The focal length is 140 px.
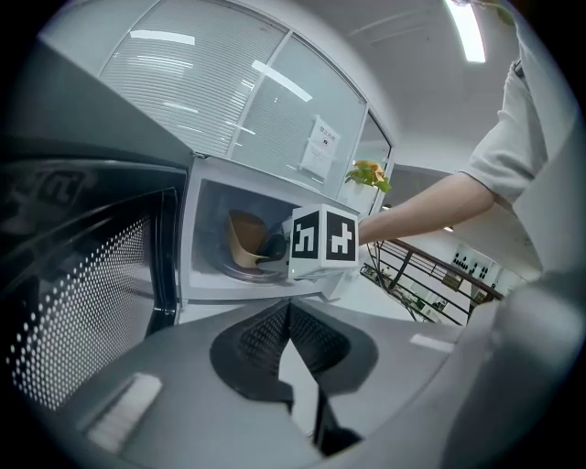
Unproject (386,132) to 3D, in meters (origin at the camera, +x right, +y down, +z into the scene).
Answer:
(1.390, -1.463, 1.497)

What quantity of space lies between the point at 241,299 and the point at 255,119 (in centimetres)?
101.9

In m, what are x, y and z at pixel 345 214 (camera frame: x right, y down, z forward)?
(0.065, -0.022, 0.156)

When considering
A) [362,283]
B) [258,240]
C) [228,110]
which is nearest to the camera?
[258,240]

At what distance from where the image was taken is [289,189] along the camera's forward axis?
0.210 m

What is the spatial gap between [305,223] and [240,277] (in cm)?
19.1

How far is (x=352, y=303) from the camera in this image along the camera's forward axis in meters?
0.378

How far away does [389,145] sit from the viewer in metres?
1.722

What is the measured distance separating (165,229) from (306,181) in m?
1.148

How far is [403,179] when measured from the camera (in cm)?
267.7

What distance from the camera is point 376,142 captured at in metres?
1.583

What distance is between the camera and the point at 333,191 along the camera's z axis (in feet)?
4.438

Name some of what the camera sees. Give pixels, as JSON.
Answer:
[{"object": "open door", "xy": [91, 274]}]

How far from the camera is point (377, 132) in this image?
1510mm

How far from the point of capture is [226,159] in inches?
6.09

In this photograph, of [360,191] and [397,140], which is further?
[397,140]

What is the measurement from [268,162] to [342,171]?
0.811m

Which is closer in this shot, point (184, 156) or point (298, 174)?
point (184, 156)
